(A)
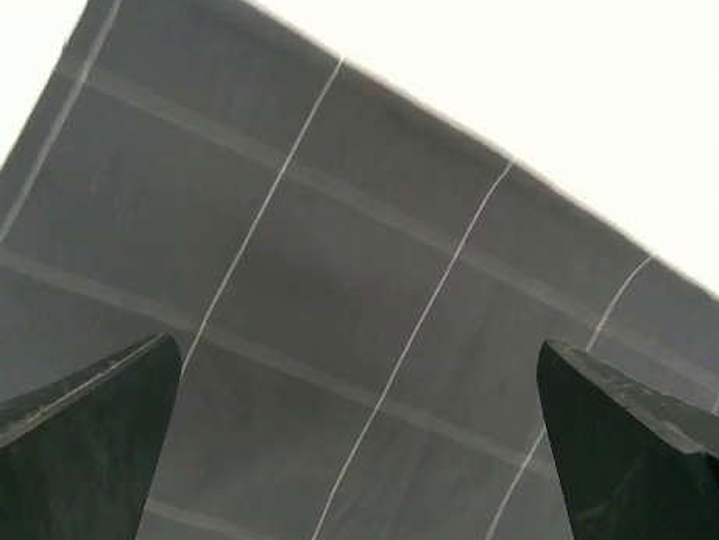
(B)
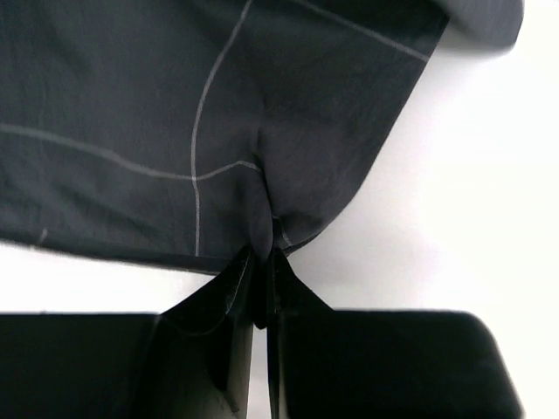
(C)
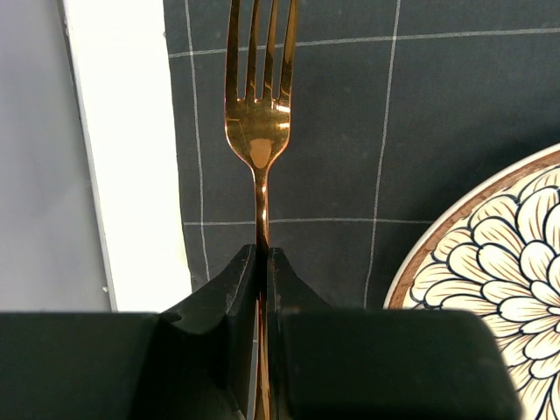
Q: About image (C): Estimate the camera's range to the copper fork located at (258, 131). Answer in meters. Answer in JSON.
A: {"result_m": 0.123}
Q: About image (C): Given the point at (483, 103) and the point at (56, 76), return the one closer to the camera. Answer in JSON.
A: {"result": "point at (483, 103)"}
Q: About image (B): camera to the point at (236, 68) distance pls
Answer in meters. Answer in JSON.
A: {"result_m": 0.131}
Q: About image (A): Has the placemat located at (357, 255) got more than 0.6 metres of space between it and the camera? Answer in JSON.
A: {"result": false}
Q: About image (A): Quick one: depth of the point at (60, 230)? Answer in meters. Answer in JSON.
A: {"result_m": 0.280}
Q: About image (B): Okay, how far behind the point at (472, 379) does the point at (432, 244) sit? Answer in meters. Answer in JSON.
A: {"result_m": 0.125}
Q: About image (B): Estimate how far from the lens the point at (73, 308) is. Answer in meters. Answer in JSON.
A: {"result_m": 0.156}
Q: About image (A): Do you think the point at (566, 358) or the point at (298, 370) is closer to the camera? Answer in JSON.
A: {"result": "point at (566, 358)"}
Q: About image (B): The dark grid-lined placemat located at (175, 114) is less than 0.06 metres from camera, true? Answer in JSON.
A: {"result": false}
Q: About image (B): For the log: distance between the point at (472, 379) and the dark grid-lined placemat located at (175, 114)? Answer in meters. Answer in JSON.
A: {"result_m": 0.132}
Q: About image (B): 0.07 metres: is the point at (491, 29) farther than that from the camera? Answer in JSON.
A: {"result": true}
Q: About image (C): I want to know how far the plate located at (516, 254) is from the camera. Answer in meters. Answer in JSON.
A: {"result_m": 0.173}
